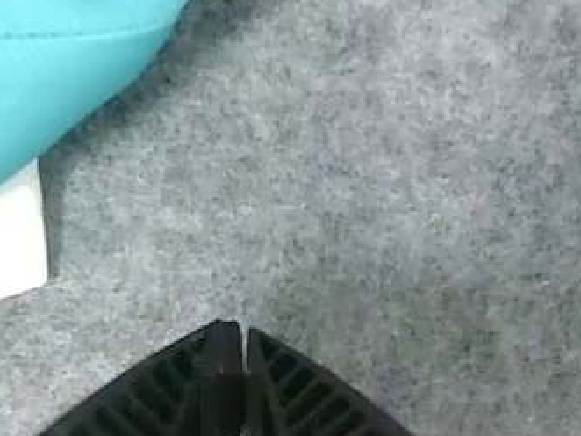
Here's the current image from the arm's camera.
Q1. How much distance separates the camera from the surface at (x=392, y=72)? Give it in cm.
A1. ~14.0 cm.

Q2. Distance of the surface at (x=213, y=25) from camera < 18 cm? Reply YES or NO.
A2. YES.

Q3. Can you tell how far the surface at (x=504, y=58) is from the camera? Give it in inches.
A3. ~5.5 in.

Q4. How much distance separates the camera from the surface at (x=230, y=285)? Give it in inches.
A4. ~5.4 in.

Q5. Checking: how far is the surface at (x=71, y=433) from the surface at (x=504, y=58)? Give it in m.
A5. ~0.094 m.

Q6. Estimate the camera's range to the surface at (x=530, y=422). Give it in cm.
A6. ~13.3 cm.

